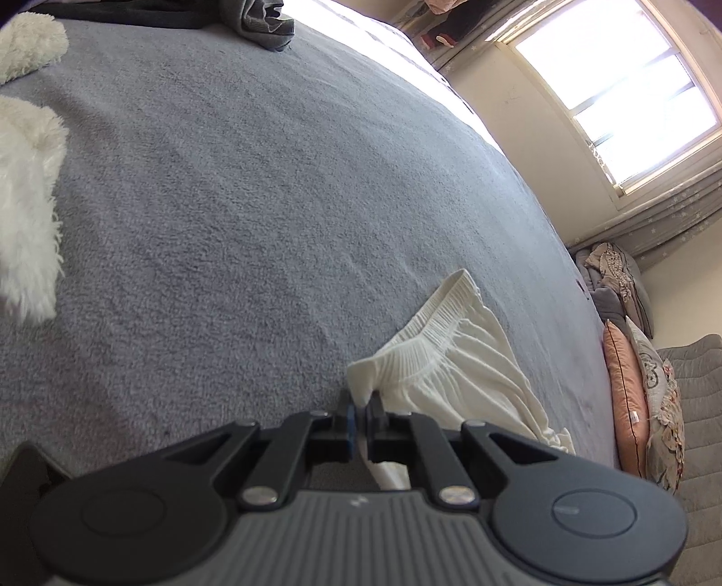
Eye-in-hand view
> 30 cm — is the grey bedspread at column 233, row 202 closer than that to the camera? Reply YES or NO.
YES.
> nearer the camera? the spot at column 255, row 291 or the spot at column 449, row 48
The spot at column 255, row 291.
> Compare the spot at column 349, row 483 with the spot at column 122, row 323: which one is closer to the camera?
The spot at column 122, row 323.
